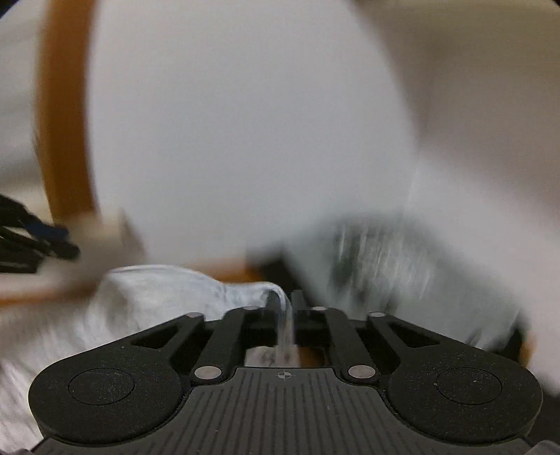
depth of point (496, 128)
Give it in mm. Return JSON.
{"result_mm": 322}

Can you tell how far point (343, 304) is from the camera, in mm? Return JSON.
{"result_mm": 327}

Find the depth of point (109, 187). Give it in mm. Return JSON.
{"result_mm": 284}

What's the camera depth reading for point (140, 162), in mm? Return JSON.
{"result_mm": 291}

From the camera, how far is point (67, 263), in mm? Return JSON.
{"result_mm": 290}

